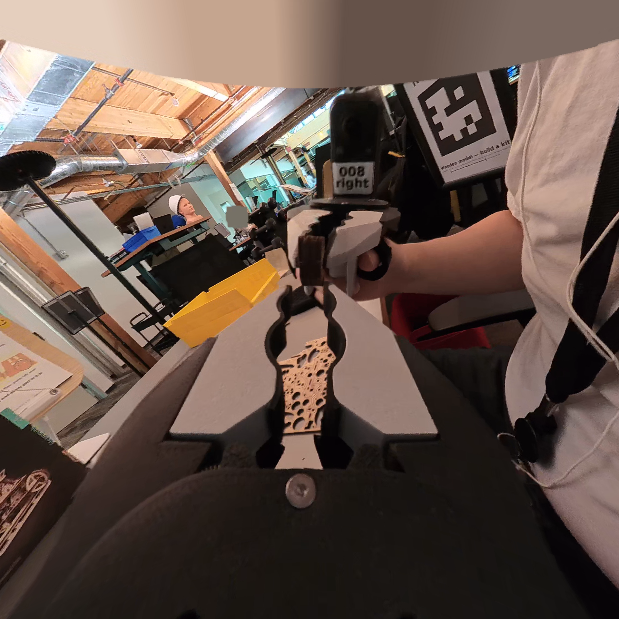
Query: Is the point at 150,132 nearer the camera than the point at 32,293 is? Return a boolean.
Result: false
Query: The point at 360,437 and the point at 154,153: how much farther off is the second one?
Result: 16.1 ft
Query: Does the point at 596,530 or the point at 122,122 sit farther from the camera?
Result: the point at 122,122
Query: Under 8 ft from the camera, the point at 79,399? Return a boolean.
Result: false
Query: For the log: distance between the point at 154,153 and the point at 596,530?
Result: 21.5 ft
